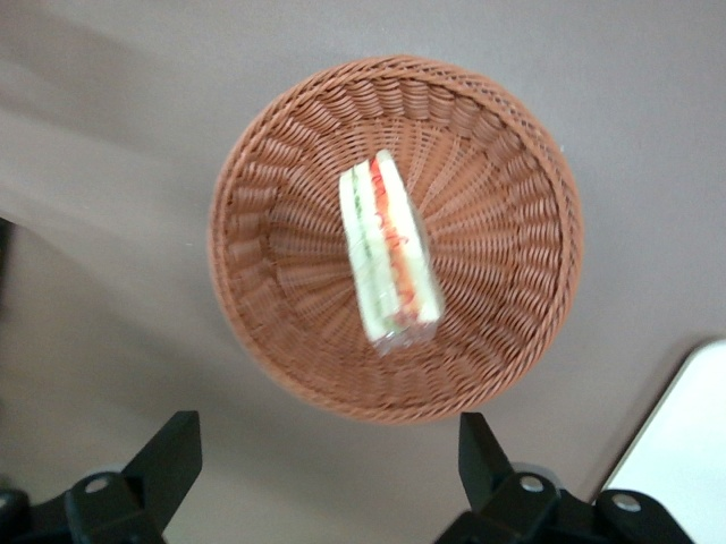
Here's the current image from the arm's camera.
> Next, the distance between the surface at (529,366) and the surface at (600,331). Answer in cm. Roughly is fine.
10 cm
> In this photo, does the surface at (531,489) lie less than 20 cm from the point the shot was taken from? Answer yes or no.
Yes
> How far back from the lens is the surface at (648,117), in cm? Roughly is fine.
35 cm
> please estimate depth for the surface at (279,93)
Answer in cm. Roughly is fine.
37 cm
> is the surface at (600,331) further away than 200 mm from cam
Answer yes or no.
Yes
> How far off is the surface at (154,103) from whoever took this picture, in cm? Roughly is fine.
39 cm
